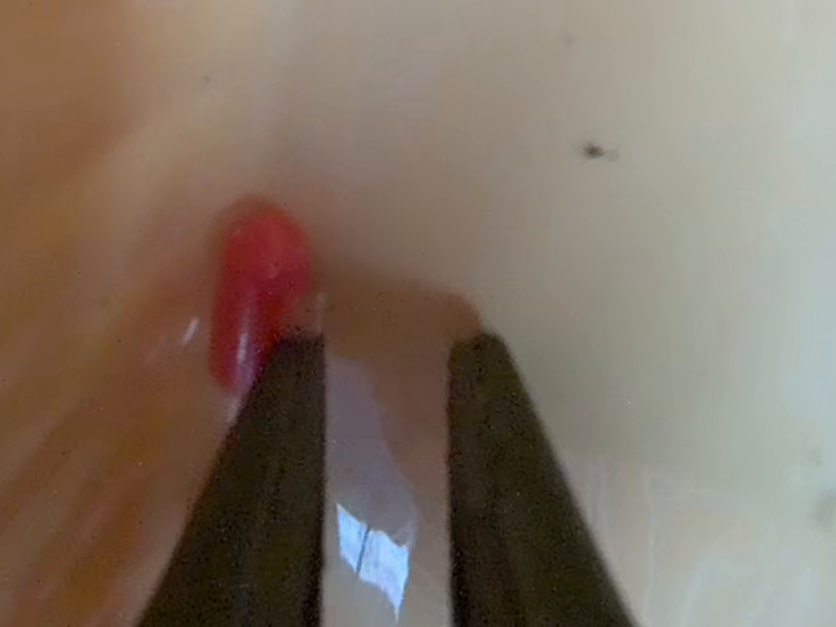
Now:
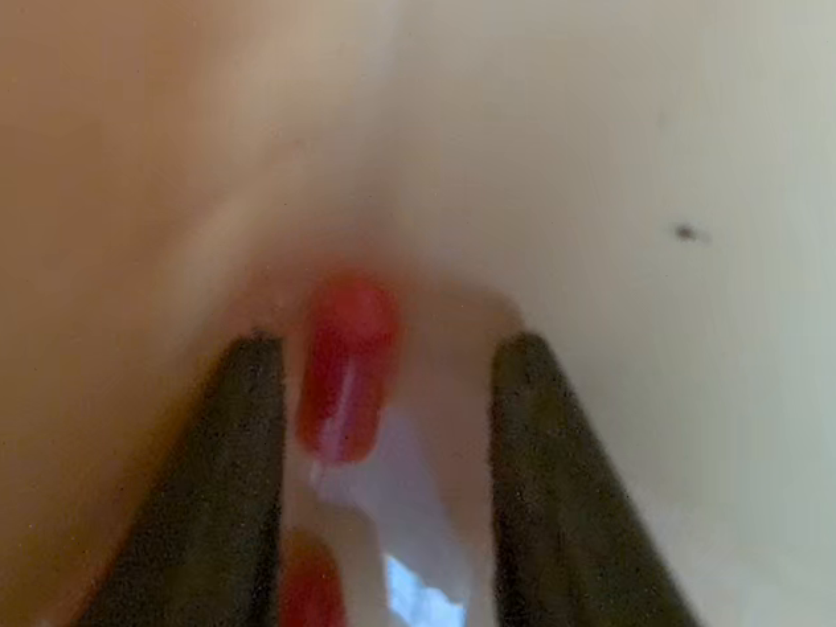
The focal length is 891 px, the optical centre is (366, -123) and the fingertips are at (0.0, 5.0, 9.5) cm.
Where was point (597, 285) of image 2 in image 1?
[506, 208]
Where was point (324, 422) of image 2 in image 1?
[237, 355]
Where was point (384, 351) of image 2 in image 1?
[291, 277]
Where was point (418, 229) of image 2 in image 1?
[328, 161]
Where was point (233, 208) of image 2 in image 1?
[136, 148]
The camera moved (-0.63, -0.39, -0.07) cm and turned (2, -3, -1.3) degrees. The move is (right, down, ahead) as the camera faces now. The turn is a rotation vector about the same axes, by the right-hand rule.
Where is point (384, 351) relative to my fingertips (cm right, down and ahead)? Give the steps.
In image 1: (291, 277)
Lens distortion: small
With the camera's turn undone = (291, 277) rotated by (-2, 3, 1.3) degrees = (327, 312)
Parallax in x = 327 - 384 = -57 px
Pixels from centre = 327 - 366 = -39 px
Depth = (focal length · move right - pixels from centre · move ahead) / parallax = (891 · (-0.63) - (-39) · (-0.07)) / (-57) = (-561.33 - 2.73) / (-57) = -564.06 / (-57) = 9.9 cm
Right of the camera ≈ 0.2 cm
Down from the camera ≈ 4.9 cm
Offset = (right, down, depth) - fingertips = (0.2, 4.9, 9.9) - (0.0, 5.0, 9.5) = (0.2, -0.1, 0.4) cm
Between the fingers? yes
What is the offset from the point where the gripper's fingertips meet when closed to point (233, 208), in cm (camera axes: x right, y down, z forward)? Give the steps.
In image 1: (136, 148)
Lens distortion: small
With the camera's turn undone = (136, 148) rotated by (-2, 3, 1.3) degrees = (176, 174)
Parallax in x = 176 - 233 = -57 px
Pixels from centre = 176 - 366 = -190 px
Depth = (focal length · move right - pixels from centre · move ahead) / parallax = (891 · (-0.63) - (-190) · (-0.07)) / (-57) = (-561.33 - 13.3) / (-57) = -574.63 / (-57) = 10.1 cm
Right of the camera ≈ -1.5 cm
Down from the camera ≈ 3.5 cm
Offset = (right, down, depth) - fingertips = (-1.5, 3.5, 10.1) - (0.0, 5.0, 9.5) = (-1.5, -1.5, 0.6) cm
Between the fingers? maybe
